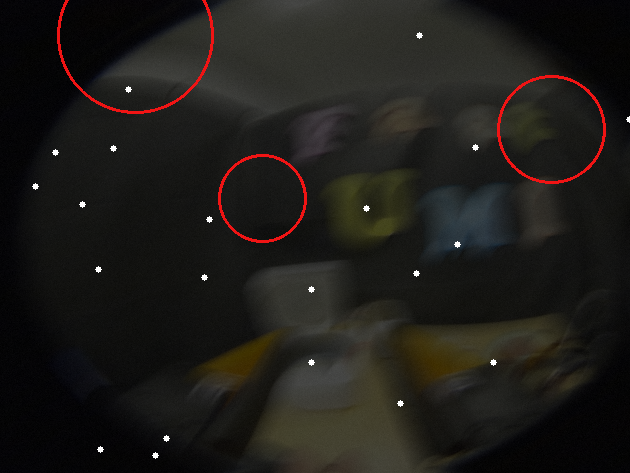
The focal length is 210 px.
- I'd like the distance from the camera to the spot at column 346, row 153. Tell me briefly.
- About 1006 mm from the camera.
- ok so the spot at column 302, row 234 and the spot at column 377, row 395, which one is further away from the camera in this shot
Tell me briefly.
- I'd go with the spot at column 302, row 234.
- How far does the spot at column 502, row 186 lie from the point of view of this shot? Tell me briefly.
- It's about 650 mm away.
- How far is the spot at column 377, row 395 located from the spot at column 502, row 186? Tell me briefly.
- Straight line: 1082 mm.
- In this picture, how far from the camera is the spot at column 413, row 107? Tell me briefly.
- Its depth is about 818 mm.
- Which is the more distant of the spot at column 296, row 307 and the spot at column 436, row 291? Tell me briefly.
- the spot at column 436, row 291
